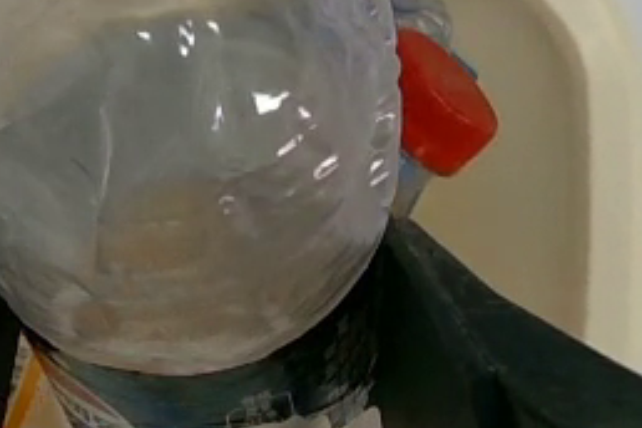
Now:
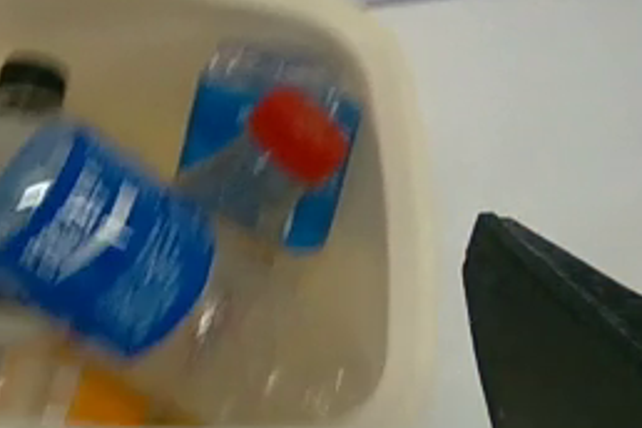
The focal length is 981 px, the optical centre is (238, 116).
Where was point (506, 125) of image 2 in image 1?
hidden
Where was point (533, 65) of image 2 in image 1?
out of view
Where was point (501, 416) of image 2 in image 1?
on the gripper
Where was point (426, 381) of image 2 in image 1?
out of view
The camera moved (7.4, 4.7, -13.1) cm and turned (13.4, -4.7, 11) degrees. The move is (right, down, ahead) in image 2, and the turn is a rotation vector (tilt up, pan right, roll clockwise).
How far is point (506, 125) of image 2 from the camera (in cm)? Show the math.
In image 1: hidden, so can't triangulate
Depth by eye ≈ 73.9 cm
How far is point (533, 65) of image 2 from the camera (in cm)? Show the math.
In image 1: out of view, so can't triangulate
Depth by eye ≈ 77.5 cm
